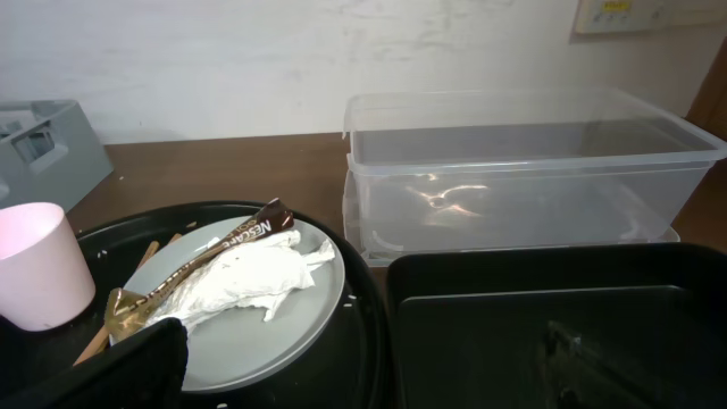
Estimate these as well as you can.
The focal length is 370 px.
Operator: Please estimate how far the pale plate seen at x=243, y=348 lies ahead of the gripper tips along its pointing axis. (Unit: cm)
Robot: 13.4 cm
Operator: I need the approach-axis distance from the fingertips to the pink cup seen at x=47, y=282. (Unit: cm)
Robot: 15.3 cm
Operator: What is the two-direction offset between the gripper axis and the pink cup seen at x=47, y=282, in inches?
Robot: 9.4 in left, then 3.8 in down
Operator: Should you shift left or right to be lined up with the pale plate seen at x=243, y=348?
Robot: left
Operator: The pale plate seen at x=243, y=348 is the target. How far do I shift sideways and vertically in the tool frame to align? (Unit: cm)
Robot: 8.9 cm left, then 14.3 cm down
